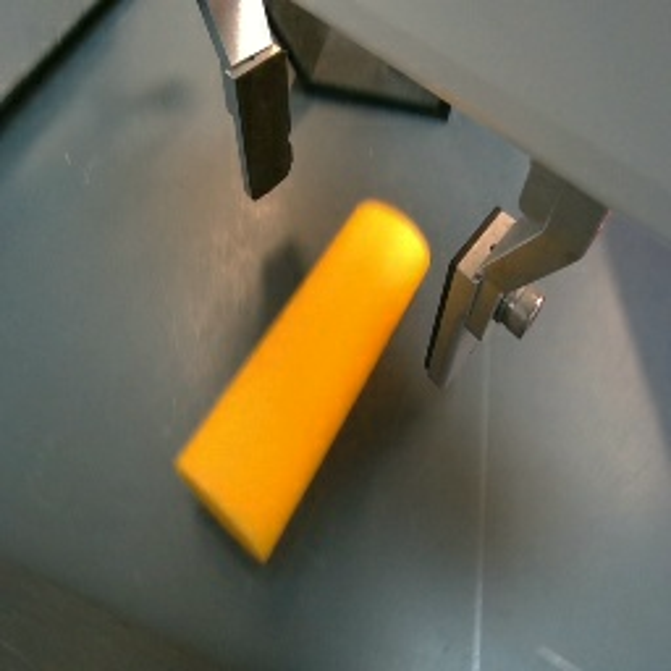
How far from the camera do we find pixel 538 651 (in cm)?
11.3

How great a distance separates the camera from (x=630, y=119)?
49mm

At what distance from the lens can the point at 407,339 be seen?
0.522 ft

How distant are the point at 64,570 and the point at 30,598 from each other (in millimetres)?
11

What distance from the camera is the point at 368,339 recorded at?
5.35 inches

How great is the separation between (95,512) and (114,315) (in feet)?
0.197

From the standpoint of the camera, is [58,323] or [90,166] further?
[90,166]

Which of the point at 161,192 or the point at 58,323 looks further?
the point at 161,192

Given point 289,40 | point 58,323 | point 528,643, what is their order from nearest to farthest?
point 528,643, point 58,323, point 289,40

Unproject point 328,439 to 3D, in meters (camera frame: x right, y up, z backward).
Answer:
(0.000, -0.024, -0.127)

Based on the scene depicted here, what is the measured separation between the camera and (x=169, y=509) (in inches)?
5.12

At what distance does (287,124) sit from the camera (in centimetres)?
15.7

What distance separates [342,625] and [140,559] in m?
0.063

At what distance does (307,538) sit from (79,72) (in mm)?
247

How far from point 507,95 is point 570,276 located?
5.51 inches

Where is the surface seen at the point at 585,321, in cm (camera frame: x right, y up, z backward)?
(10.4, 0.4, -16.3)

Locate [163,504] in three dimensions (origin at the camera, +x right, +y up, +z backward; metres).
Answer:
(-0.053, -0.041, -0.131)

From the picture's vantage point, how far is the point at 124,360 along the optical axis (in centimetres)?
15.4

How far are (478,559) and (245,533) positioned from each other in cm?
7.1

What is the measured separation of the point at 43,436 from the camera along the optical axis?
0.462ft

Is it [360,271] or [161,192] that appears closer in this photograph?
[360,271]

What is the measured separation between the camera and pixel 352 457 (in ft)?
0.453

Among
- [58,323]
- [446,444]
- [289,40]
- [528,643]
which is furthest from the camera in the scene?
[289,40]
